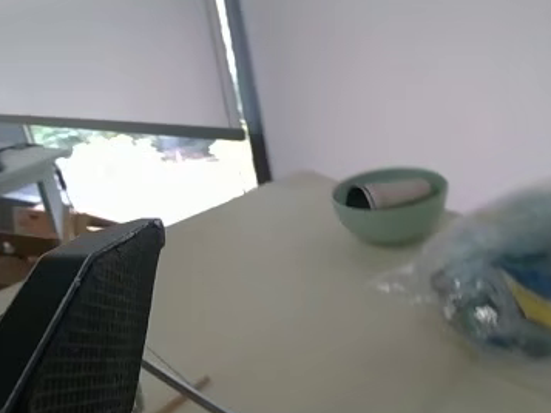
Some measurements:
A string stretched from the green bowl seen at <391, 204> to the spot at <371, 187> would measure 3.4 centimeters.
The camera sees the green bowl seen at <391, 204> at a depth of 70.6 centimeters.
The spot at <23, 359> lies at a distance from the spot at <479, 338> of about 46.1 centimeters.
